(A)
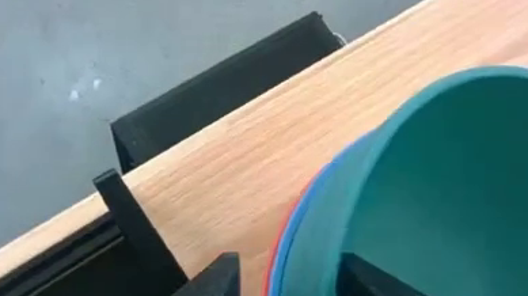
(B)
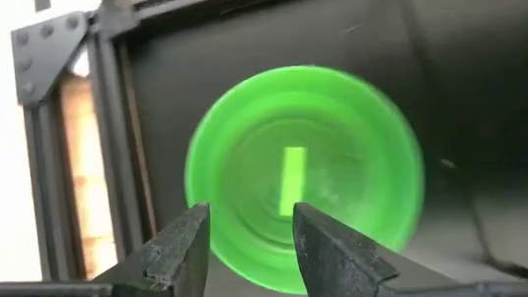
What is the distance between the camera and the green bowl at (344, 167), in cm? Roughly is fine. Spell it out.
twenty centimetres
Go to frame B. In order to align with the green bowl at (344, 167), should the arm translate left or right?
right
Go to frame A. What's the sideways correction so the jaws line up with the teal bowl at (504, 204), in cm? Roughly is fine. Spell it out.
right nine centimetres
